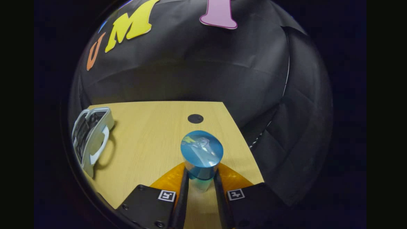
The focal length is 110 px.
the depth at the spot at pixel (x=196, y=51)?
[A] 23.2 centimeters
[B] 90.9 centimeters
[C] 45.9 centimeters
[C] 45.9 centimeters
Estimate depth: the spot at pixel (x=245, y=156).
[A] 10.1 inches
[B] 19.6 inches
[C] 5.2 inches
[A] 10.1 inches
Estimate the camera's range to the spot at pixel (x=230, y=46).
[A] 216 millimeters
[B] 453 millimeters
[B] 453 millimeters
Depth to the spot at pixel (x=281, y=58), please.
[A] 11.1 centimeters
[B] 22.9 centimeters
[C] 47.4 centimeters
[C] 47.4 centimeters
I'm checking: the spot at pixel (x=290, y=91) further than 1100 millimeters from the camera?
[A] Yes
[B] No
[B] No
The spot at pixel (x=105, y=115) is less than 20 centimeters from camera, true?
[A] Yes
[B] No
[B] No
